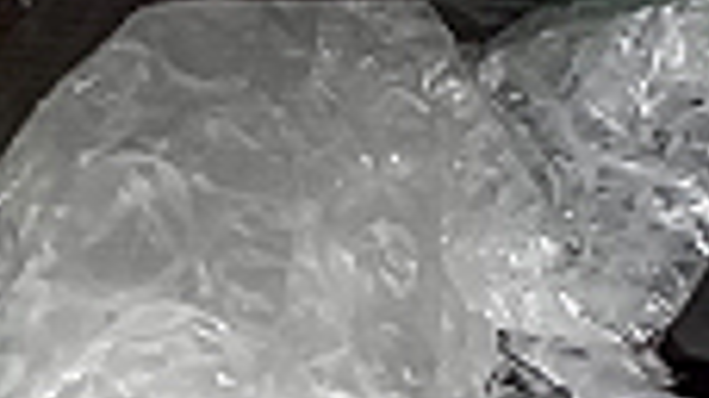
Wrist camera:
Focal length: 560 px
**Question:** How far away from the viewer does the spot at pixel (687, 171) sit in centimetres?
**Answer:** ~18.7 centimetres.

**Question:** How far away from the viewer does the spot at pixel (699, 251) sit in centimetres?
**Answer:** ~18.8 centimetres.

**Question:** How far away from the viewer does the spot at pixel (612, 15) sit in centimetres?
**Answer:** ~18.8 centimetres.

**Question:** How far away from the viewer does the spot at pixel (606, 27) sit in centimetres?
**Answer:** ~18.8 centimetres.

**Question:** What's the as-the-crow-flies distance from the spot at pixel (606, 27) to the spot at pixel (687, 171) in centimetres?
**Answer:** ~5.3 centimetres.

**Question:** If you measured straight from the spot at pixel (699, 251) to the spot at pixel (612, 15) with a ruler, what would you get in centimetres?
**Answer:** ~8.1 centimetres.

